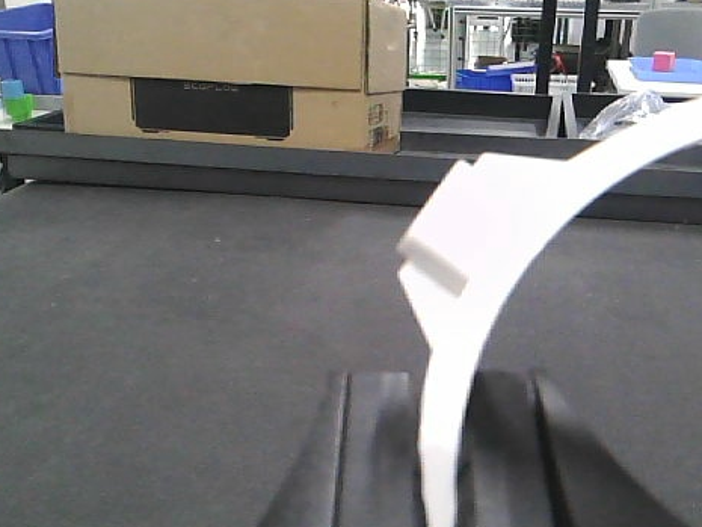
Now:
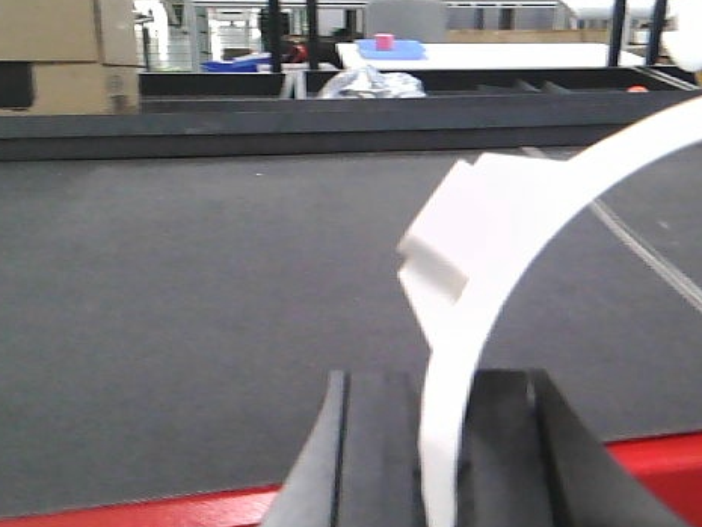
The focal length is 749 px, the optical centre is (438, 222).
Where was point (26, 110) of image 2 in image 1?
[281, 141]
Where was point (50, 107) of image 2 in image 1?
[306, 139]
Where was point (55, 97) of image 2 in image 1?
[313, 128]
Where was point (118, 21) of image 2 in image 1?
[387, 42]
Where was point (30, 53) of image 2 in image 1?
[293, 77]
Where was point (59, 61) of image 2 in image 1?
[321, 87]
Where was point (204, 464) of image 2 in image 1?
out of view
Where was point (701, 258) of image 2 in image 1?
out of view
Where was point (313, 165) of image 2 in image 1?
[590, 231]
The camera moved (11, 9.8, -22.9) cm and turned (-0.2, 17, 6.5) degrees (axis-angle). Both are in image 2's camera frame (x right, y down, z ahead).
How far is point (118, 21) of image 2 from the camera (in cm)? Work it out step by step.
In image 1: (387, 42)
Lens distortion: small
Without the rotation = (387, 42) rotated by (0.2, -17, -6.5) degrees = (130, 47)
Disparity in y = 47 - 21 = 26 px
Pixels from centre = 47 - 222 = -175 px
Depth = (focal length * move down - pixels from centre * move ahead) / disparity = (749 * 9.8 - (-175) * (-22.9)) / 26 = (7340.2 - 4007.5) / 26 = 3332.7 / 26 = 128.2 cm
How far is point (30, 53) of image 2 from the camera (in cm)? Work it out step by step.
In image 1: (293, 77)
Lens distortion: small
Without the rotation = (293, 77) rotated by (0.2, -17, -6.5) degrees = (22, 90)
Disparity in y = 90 - 53 = 37 px
Pixels from centre = 90 - 222 = -132 px
Depth = (focal length * move down - pixels from centre * move ahead) / disparity = (749 * 9.8 - (-132) * (-22.9)) / 37 = (7340.2 - 3022.8) / 37 = 4317.4 / 37 = 116.7 cm
